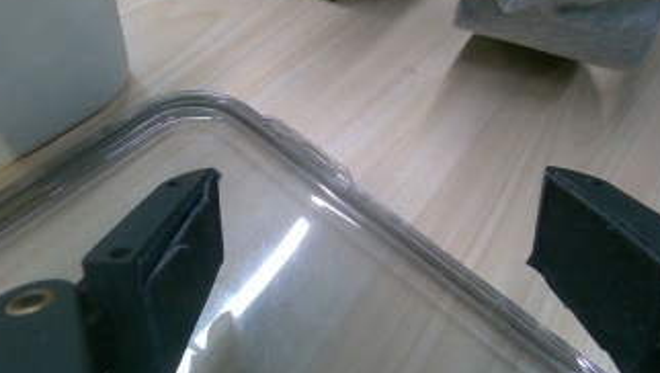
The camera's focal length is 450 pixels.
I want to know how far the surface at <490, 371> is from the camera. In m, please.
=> 0.136 meters
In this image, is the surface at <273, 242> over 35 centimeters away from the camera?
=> No
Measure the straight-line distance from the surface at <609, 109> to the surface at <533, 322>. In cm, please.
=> 12.5 centimeters
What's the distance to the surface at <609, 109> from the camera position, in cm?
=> 21.0 centimeters
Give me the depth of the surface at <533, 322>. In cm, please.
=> 14.5 centimeters
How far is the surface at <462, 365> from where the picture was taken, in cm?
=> 13.6 centimeters
